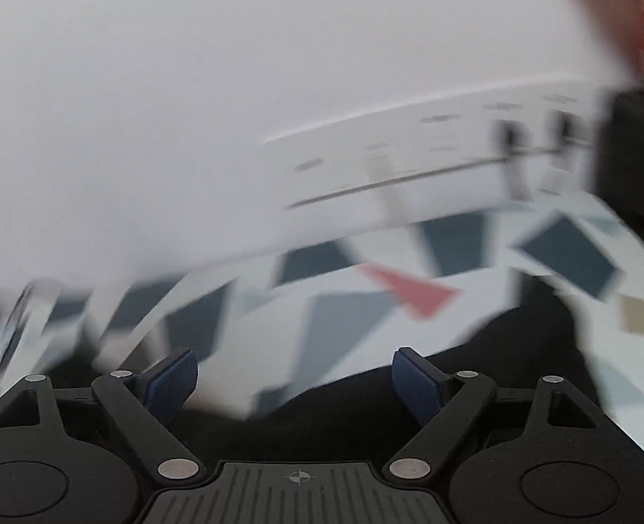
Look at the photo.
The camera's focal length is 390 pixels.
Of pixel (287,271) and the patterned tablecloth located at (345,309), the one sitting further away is pixel (287,271).
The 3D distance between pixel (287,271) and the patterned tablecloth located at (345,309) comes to 11.6 centimetres.
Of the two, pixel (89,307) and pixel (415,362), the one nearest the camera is pixel (415,362).
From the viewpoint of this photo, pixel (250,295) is 47.0 centimetres away.
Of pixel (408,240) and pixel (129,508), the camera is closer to pixel (129,508).
